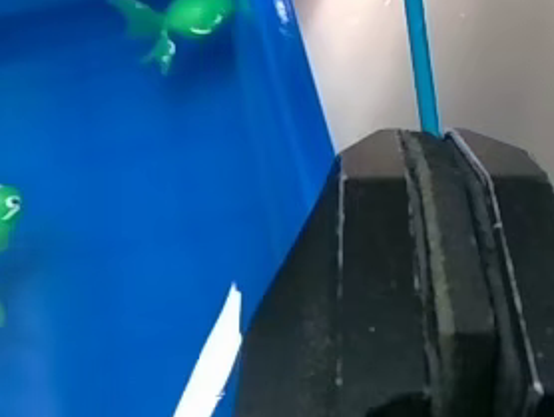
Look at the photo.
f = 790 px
Q1. Any idea how far pixel [90, 286] is from pixel [471, 266]?
Options: 36.4 centimeters | 18.2 centimeters | 9.1 centimeters
A1. 18.2 centimeters

Q2. Which one is deeper in the image, pixel [90, 286] or pixel [459, 256]?
Options: pixel [90, 286] | pixel [459, 256]
A2. pixel [90, 286]

Q3. Given 5 centimeters, is pixel [471, 266] nearer the camera than that?
Options: No | Yes
A3. No

Q4. As seen in the photo, which lies farther from the camera: pixel [331, 10] or pixel [2, 340]?
Options: pixel [331, 10] | pixel [2, 340]
A4. pixel [331, 10]

